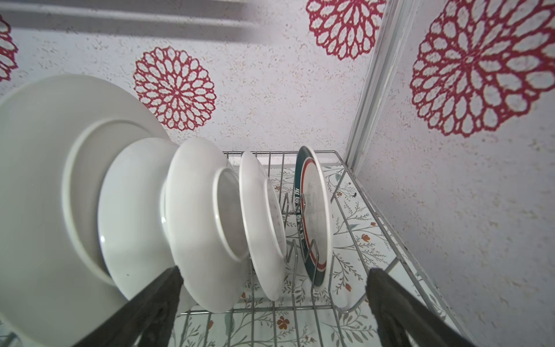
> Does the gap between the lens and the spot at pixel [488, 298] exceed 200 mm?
Yes
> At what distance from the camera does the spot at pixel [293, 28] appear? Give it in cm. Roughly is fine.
40 cm
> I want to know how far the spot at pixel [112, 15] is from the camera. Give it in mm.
355 mm
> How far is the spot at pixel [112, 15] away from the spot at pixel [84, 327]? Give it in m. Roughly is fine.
0.46 m
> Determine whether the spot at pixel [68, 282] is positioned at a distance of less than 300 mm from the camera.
Yes
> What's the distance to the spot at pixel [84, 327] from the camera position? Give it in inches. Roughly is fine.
6 in
